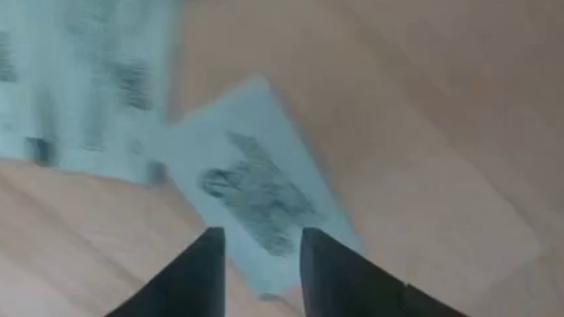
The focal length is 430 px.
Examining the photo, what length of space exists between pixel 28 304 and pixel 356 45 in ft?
0.429

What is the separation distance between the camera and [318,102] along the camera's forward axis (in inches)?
4.54

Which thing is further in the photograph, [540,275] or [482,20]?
[540,275]

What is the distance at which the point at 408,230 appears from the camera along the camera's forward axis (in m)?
0.131

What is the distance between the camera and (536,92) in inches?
4.63

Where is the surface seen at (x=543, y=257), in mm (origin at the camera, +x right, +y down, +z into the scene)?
(76, 29, 136)

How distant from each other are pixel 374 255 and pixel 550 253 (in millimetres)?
51

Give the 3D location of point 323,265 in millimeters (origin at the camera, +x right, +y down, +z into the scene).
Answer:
(9, 23, 95)

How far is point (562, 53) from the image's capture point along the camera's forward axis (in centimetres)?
11.4

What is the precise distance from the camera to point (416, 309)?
6.8 centimetres

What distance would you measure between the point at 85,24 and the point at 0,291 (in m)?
0.094

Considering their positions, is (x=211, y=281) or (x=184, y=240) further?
(x=184, y=240)

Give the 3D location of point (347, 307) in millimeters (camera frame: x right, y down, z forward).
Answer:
(12, 28, 83)

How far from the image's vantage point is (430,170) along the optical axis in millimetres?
124

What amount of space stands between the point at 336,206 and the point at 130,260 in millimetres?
65

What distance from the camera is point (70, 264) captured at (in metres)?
0.130

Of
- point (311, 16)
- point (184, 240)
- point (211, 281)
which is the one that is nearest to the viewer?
point (211, 281)

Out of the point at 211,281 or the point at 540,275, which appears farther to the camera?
the point at 540,275

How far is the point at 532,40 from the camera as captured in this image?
0.370 ft

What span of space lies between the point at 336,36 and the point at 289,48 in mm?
12

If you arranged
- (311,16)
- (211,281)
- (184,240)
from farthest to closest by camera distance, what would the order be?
(184,240), (311,16), (211,281)

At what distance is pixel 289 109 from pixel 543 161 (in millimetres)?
69

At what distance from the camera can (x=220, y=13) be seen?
0.347ft
